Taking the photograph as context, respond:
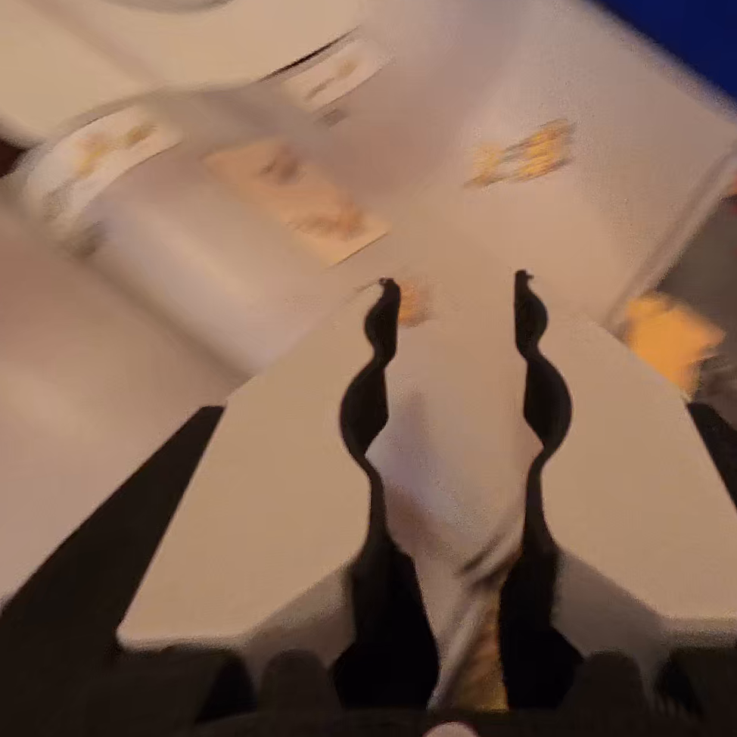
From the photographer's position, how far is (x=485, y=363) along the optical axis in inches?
8.23

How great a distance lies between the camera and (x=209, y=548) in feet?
0.252

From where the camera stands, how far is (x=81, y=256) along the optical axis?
0.194m

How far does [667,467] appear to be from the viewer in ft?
0.256

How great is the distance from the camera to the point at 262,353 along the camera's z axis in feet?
0.633

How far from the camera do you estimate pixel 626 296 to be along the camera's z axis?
0.284 meters

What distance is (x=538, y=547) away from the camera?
7.2 centimetres

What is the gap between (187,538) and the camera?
79 mm

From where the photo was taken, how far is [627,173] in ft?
1.064

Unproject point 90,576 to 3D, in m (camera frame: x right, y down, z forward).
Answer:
(-0.030, 0.023, 0.076)

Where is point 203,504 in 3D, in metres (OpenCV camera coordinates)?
(-0.020, 0.017, 0.083)
